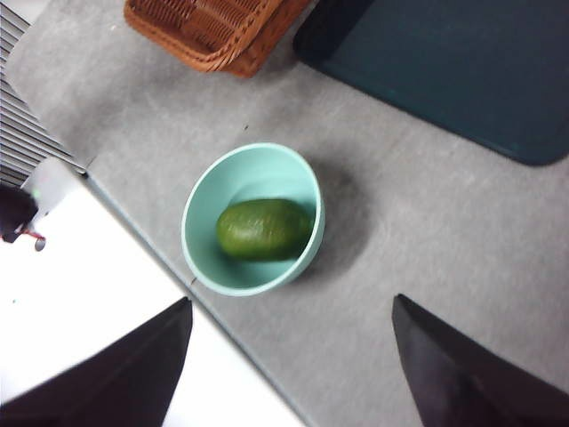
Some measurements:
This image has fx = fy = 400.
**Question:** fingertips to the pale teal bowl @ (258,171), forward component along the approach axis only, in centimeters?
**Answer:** 23.5

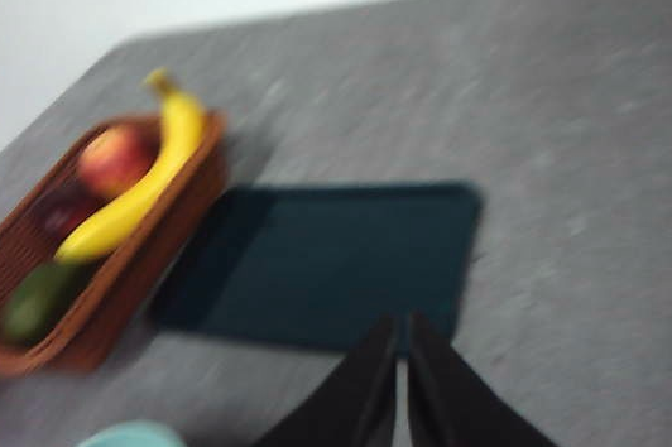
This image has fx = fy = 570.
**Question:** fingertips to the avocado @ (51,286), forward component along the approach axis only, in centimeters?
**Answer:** 29.6

